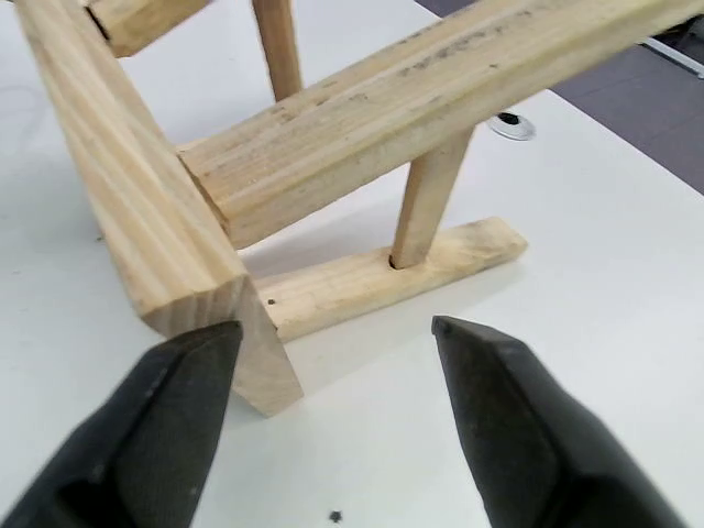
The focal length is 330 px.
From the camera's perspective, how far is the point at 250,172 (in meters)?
0.126

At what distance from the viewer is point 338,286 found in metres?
0.225

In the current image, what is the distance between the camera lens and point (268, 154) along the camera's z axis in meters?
0.129

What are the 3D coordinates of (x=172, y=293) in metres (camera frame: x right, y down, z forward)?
(-0.045, 0.001, 0.086)

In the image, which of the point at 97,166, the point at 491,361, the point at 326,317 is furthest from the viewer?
the point at 326,317

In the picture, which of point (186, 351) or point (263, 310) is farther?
point (263, 310)

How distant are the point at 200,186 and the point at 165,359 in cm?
8.3

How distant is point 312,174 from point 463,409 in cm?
9.1

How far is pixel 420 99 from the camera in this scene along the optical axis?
0.419ft

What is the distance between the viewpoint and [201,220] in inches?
3.89

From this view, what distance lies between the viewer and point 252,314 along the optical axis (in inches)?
4.33

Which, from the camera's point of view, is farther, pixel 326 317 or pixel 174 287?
pixel 326 317

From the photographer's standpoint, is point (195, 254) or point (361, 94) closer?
point (195, 254)

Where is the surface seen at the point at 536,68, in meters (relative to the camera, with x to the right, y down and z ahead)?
(0.075, -0.087, 0.132)

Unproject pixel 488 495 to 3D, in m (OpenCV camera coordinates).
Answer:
(0.030, 0.044, 0.071)

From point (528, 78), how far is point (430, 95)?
4.2cm

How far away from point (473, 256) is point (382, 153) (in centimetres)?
15.1

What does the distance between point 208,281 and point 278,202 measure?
45mm

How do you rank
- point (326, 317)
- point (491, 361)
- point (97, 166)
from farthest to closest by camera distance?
point (326, 317), point (97, 166), point (491, 361)

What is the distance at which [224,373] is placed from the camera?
0.091m

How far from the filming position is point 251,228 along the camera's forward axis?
0.124 metres

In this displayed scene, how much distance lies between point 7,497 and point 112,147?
19.0 centimetres

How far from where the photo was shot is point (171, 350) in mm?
72
